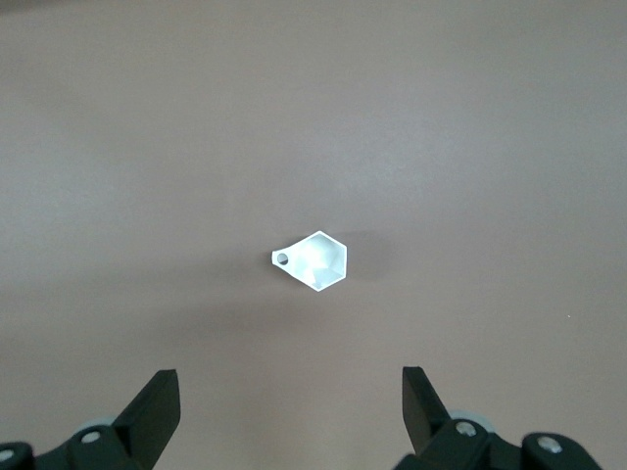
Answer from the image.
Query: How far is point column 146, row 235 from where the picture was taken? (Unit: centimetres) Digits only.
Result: 64.3
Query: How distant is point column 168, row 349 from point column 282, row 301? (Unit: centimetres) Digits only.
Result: 21.9
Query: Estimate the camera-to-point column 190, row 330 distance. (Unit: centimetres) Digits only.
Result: 65.7
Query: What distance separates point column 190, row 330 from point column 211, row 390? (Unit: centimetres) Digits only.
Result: 11.3
